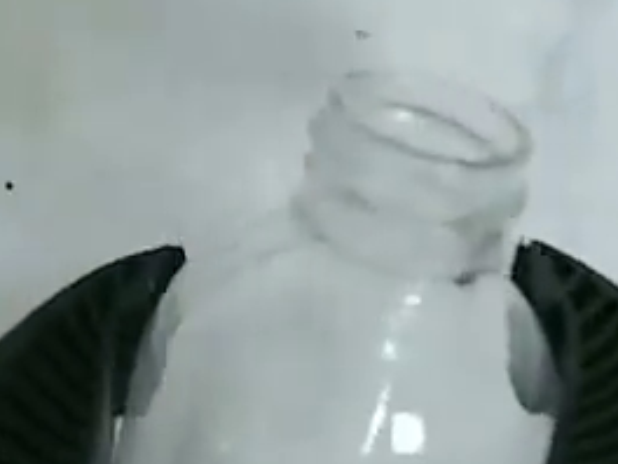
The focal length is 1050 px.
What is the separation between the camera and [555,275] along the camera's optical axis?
4.91 inches

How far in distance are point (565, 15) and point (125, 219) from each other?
0.070 m

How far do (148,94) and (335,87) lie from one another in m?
0.026

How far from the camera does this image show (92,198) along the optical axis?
153 millimetres

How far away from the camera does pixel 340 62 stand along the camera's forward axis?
14.8 cm

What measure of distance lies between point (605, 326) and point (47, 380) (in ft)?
0.191

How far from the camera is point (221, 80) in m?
0.147

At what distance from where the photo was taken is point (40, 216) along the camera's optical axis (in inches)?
6.03

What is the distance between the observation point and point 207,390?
12.8 cm

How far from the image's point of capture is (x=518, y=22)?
0.148 meters

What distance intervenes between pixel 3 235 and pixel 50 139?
0.017 meters

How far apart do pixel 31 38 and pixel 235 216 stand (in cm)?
3.9

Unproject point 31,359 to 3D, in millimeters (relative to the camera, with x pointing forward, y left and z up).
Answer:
(109, 28, -13)

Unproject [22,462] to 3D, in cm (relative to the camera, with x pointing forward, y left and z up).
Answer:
(9.7, 2.6, -2.1)

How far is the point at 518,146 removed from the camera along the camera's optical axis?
154 millimetres

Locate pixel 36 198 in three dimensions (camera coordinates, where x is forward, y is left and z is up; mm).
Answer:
(152, 39, 5)

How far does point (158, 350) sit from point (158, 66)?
0.042 metres

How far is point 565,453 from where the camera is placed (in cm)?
9.8
